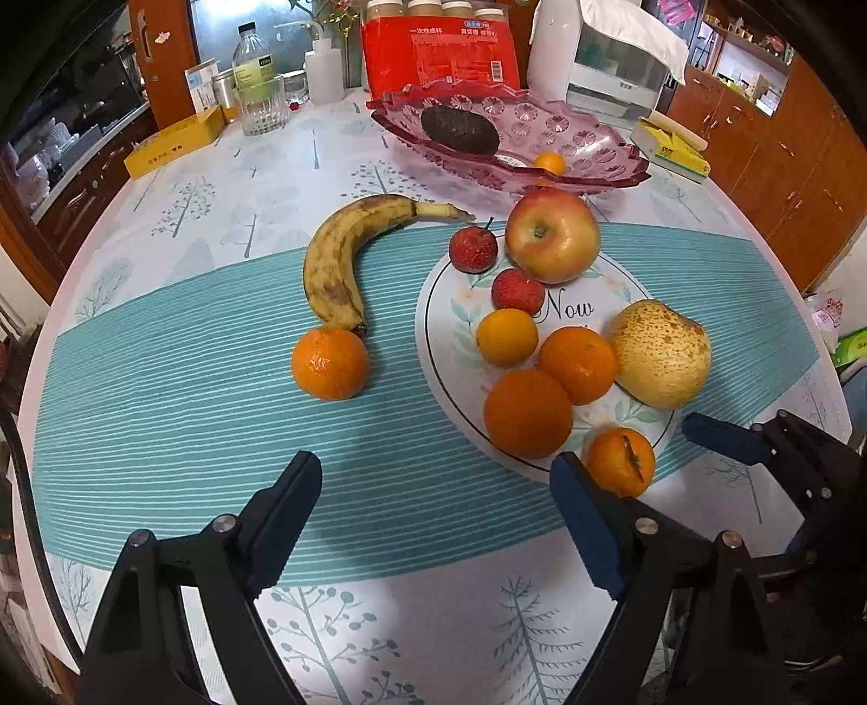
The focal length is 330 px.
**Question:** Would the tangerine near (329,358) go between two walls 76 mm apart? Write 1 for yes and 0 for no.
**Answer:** 1

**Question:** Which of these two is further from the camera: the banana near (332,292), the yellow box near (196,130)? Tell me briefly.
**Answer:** The yellow box, by depth.

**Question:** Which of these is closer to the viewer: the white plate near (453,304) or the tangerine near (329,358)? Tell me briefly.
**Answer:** The closer one is the tangerine.

